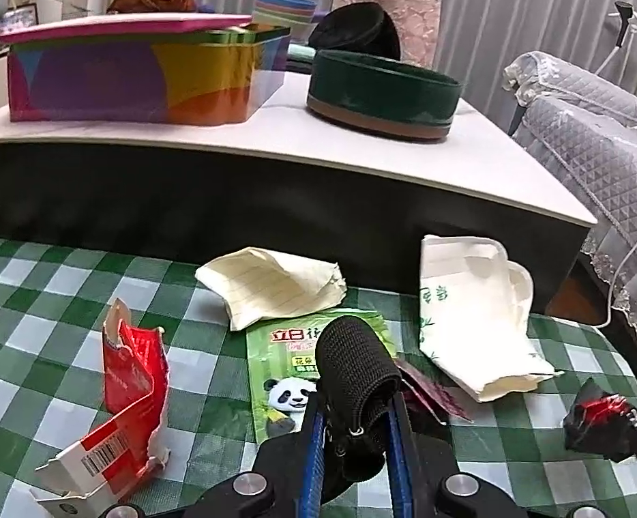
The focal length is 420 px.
In this picture, how far from the camera is pixel (569, 16)?
163.2 centimetres

How far from the camera would you say pixel (121, 116) is?
29.7 centimetres

Which one is closer to the lens, pixel (414, 87) or pixel (490, 375), in this image?
pixel (490, 375)

Report the depth value at pixel (184, 392).
22.3 centimetres

Depth of pixel (570, 20) from the viewer?
164.5 centimetres

Tell me how far into the scene pixel (291, 190) sits, measured from the camera.
28.7 centimetres

